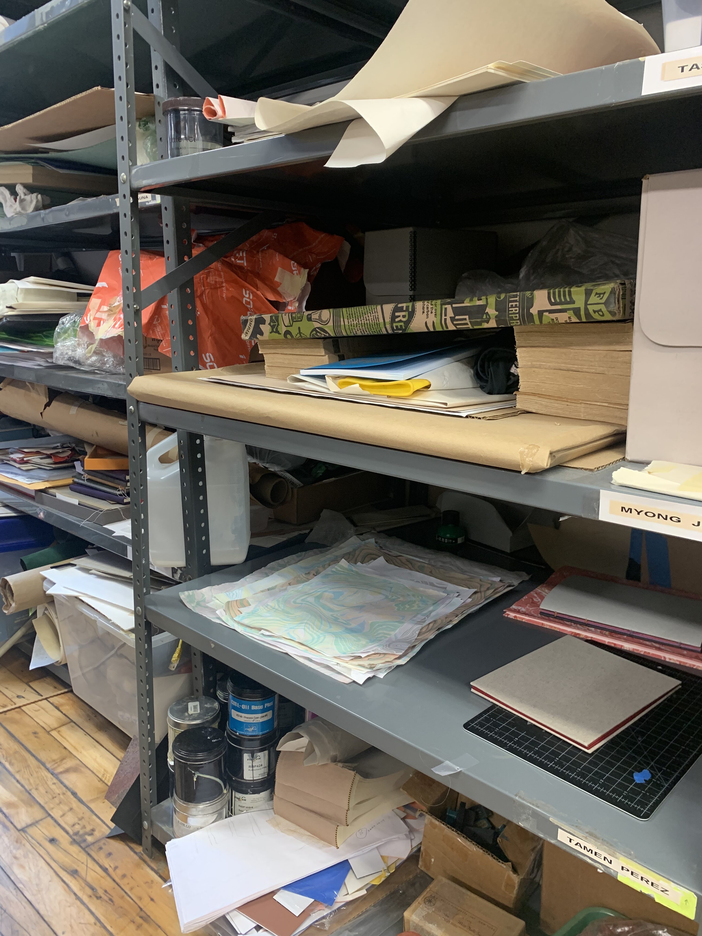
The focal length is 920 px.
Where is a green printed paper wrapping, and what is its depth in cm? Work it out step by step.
Position in the image: (452, 313)
Opposite edges: (242, 328), (632, 300)
Size in the image = √((632 − 242)² + (328 − 300)²) = 391 px
Actual size ≈ 54.5 cm
Depth = focal length × actual size / size in the image = 920 × 54.5 / 391 = 128.2 cm
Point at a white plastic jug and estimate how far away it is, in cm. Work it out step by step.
Position in the image: (217, 502)
Opposite edges: (183, 565), (214, 438)
Size in the image = √((214 − 183)² + (565 − 438)²) = 131 px
Actual size ≈ 26.8 cm
Depth = focal length × actual size / size in the image = 920 × 26.8 / 131 = 188.2 cm
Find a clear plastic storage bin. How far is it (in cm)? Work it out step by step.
Position in the image: (116, 665)
Opposite edges: (54, 600), (167, 707)
Size in the image = √((167 − 54)² + (707 − 600)²) = 156 px
Actual size ≈ 36.8 cm
Depth = focal length × actual size / size in the image = 920 × 36.8 / 156 = 217.0 cm
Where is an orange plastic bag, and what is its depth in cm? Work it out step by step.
Position in the image: (217, 291)
Opposite edges: (80, 330), (335, 255)
Size in the image = √((335 − 80)² + (330 − 255)²) = 266 px
Actual size ≈ 53.1 cm
Depth = focal length × actual size / size in the image = 920 × 53.1 / 266 = 183.7 cm
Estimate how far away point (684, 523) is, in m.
1.04
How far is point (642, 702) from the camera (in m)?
1.33
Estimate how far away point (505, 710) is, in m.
1.35
